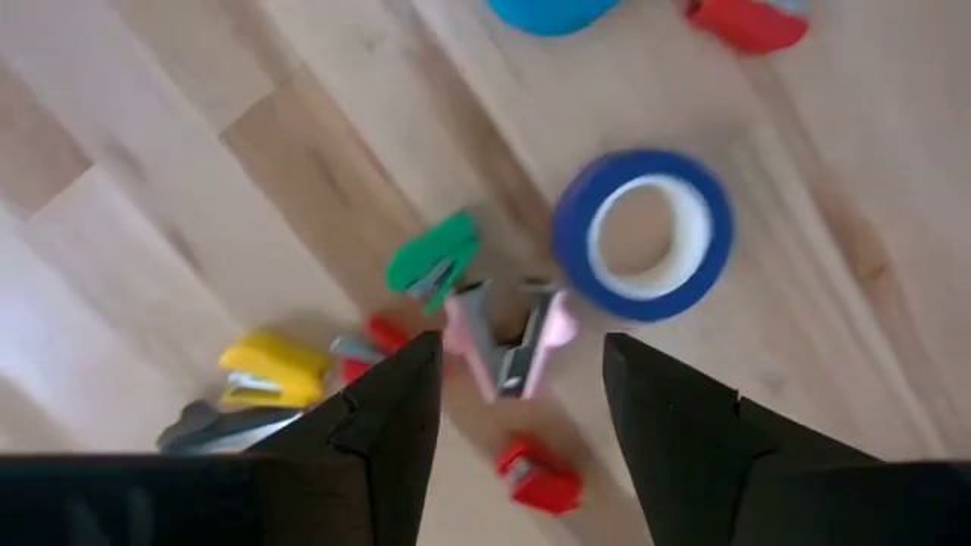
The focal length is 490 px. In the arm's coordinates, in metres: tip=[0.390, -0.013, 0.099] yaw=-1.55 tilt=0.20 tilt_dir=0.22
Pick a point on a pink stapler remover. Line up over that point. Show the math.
Pink stapler remover: at (477, 343)
Where the gripper would land: (523, 289)
Gap right in the image ≈ -0.018 m
Gap up in the image ≈ -0.019 m
Image right, in the arm's axes = (cos(yaw), sin(yaw)) = (cos(-1.55), sin(-1.55)) = (0.021, -1.000)
Image up, in the arm's axes = (-sin(yaw), cos(yaw)) = (1.000, 0.021)
Move = gap right · image right + gap up · image up = -0.018 · (0.021, -1.000) + (-0.019) · (1.000, 0.021) = (-0.019, 0.018) m
New position = tip + move = (0.390, -0.013) + (-0.019, 0.018) = (0.371, 0.005) m
Distance to move = √((-0.019)² + 0.018²) = 0.026 m
Lined up before the move (within 0.02 m)? 0.026 ≥ 0.02, so no
